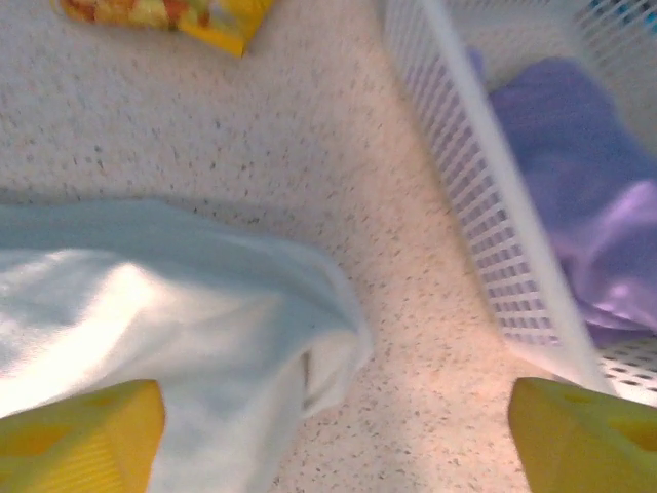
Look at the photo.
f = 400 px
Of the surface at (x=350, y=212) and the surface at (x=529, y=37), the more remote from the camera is the surface at (x=529, y=37).
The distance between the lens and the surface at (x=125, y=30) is 0.280 m.
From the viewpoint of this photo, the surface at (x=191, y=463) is 0.223 m away.
